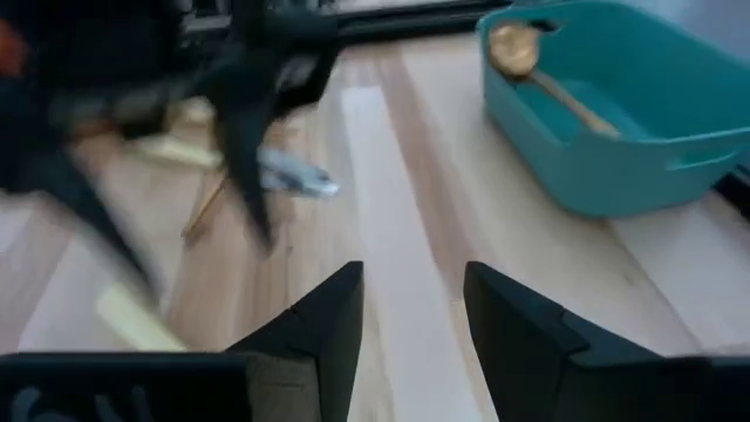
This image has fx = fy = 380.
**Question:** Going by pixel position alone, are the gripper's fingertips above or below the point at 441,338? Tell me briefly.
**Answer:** In the picture, the gripper's fingertips are above the point at 441,338.

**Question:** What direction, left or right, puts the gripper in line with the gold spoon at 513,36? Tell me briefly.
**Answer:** The gold spoon at 513,36 lies to the gripper's right.

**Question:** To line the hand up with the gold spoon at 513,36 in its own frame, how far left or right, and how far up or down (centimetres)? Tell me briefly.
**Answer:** You'd move 10.6 centimeters right and 8.3 centimeters up.

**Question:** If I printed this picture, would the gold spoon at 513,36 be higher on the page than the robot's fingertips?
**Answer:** Yes.

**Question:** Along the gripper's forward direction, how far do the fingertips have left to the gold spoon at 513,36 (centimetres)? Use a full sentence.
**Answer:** The approach depth from the fingertips to the gold spoon at 513,36 is about 27.3 centimeters.

